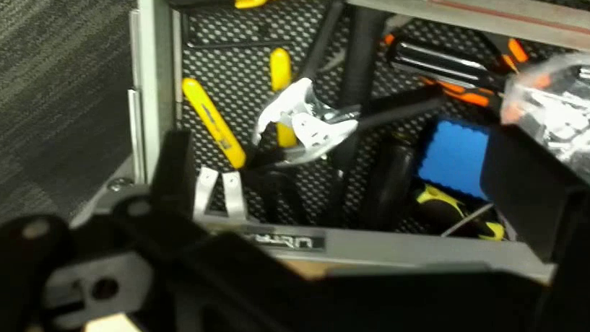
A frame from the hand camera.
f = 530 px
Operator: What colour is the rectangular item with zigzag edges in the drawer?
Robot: Blue
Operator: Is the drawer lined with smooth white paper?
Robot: No, the drawer is lined with a dark, textured mesh-like material.
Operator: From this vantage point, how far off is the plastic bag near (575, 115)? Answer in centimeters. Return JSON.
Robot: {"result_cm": 40.3}
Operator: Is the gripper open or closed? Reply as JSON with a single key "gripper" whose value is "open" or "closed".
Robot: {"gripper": "open"}
